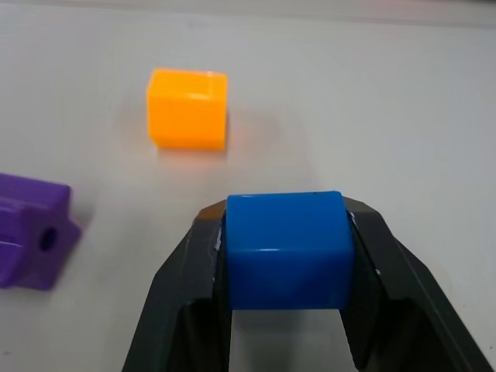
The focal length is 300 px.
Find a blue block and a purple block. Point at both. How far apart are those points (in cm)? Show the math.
Blue block: pixel (290, 251), depth ≈ 6.8 cm
Purple block: pixel (39, 234), depth ≈ 8.7 cm
Offset in the image plane ≈ 7.0 cm
Depth offset = 8.7 − 6.8 = 1.9 cm
Straight-line distance = √(offset in the image plane² + depth offset²) = √(7.0² + 1.9²) = 7.3 cm
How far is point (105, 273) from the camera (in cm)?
9.8
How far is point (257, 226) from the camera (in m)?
0.073
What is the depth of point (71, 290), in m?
0.094
